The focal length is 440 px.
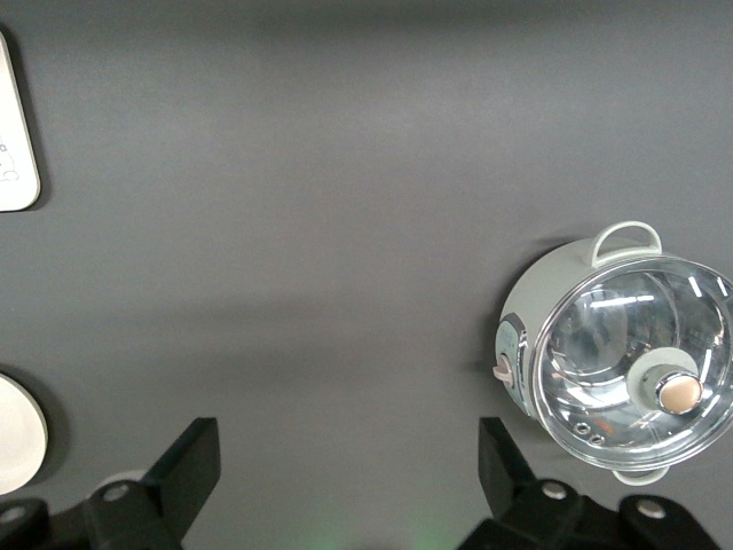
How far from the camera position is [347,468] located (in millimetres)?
642

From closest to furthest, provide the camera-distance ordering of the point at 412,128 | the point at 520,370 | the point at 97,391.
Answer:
the point at 520,370
the point at 412,128
the point at 97,391

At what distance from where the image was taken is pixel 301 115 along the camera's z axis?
0.536 metres

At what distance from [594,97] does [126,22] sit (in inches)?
22.17

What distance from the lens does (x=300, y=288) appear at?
22.93 inches

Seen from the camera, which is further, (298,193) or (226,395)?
(226,395)

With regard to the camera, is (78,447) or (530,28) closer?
(530,28)

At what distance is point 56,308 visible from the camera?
58.7 centimetres

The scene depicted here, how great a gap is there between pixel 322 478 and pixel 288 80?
54.3 centimetres

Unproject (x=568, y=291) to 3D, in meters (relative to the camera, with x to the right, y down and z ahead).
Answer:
(0.210, 0.016, 0.467)

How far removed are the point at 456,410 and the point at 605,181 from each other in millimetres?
361

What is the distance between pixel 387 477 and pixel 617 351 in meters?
0.361

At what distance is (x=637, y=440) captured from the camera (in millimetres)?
501

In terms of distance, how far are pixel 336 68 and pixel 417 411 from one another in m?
0.461

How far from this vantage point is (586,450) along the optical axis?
1.616 ft

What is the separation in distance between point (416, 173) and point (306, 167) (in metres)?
0.137

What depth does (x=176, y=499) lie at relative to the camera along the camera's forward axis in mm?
121

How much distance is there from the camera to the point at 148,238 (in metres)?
0.567

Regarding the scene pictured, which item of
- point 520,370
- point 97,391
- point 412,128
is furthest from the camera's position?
point 97,391

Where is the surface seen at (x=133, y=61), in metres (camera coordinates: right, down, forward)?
(-0.281, -0.256, 0.522)

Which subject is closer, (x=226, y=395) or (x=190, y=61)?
(x=190, y=61)

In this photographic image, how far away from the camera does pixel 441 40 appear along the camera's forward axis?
518mm

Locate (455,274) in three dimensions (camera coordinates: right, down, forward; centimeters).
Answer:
(11.2, -0.3, 58.0)
